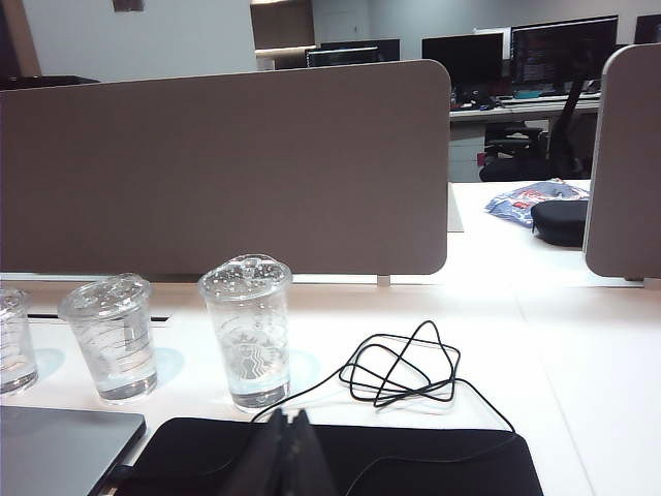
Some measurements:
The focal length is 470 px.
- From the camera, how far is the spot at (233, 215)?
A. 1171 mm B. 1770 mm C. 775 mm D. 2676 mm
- C
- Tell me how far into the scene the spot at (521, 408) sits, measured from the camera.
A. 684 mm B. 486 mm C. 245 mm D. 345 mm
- B
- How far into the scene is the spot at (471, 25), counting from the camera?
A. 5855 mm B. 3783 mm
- B
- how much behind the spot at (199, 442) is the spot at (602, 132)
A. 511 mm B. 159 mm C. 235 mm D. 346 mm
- B
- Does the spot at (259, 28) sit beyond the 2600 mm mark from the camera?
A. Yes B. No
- A
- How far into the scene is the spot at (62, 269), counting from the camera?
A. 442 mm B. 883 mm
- B
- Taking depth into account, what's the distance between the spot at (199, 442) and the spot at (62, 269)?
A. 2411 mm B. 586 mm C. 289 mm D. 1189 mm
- B
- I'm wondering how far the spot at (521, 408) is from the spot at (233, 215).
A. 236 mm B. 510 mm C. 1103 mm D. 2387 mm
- B
